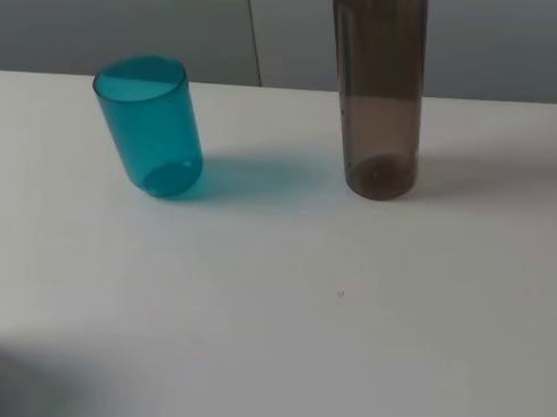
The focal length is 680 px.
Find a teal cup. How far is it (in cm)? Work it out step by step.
Pixel: (149, 125)
Edges: (130, 57), (183, 191)
Size in the image = √((183 − 130)² + (191 − 57)²) = 144 px
True size ≈ 11.3 cm
Depth = focal length × true size ÷ size in the image = 680 × 11.3 ÷ 144 = 53.4 cm
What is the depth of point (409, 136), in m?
0.535
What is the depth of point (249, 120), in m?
0.647
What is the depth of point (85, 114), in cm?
65.0
